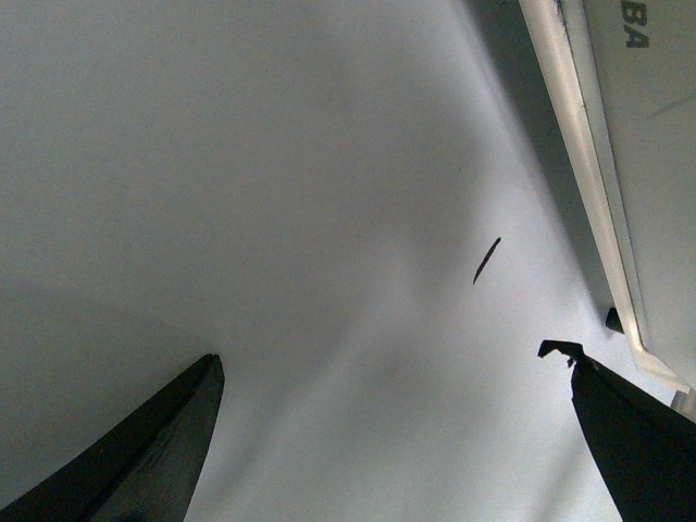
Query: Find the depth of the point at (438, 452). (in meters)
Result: 0.191 meters
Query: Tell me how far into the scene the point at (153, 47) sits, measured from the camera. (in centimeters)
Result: 7.5 centimeters
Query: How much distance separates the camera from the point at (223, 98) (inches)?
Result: 3.4 inches
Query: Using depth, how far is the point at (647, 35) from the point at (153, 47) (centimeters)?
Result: 9.6 centimeters
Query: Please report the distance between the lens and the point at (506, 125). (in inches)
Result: 6.0 inches
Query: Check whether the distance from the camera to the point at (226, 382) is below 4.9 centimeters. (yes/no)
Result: no
